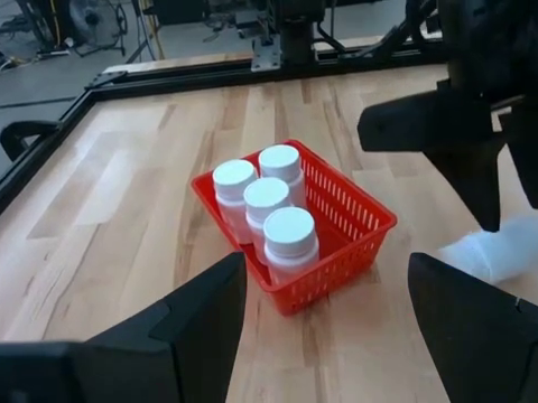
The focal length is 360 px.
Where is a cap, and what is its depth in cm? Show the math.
Location: (288, 227)
Endpoints: (263, 232), (314, 232)
Span in pixels = 314 - 263 = 51 px
Actual span ≈ 3.4 cm
Distance = focal length * actual span / span in pixels = 360 * 3.4 / 51 = 24.0 cm
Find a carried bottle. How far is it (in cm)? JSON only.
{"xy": [278, 158], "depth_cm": 31.3}
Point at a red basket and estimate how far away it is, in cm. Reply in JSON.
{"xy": [353, 219], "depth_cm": 31.1}
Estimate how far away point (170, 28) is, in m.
3.688
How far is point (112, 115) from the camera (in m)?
0.581
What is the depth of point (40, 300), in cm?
31.3
